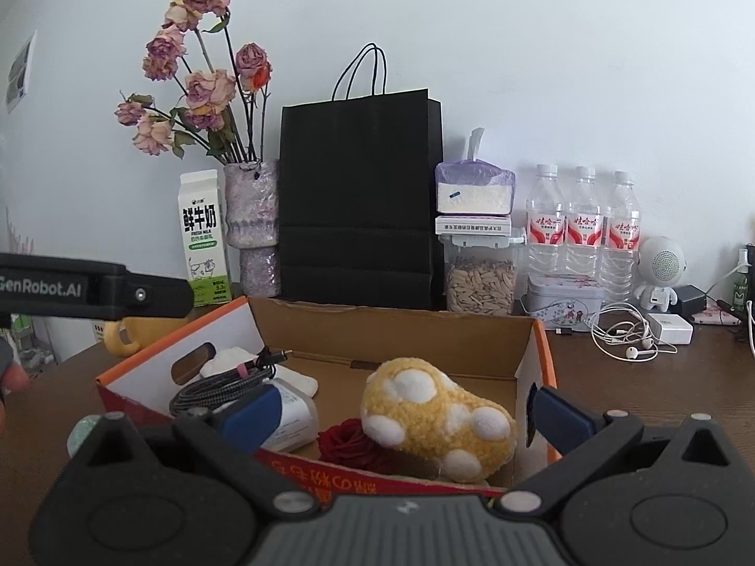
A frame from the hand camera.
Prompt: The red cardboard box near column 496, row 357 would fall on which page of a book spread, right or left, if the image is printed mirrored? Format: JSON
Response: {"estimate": "left"}

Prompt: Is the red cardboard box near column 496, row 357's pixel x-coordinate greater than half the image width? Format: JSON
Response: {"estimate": "yes"}

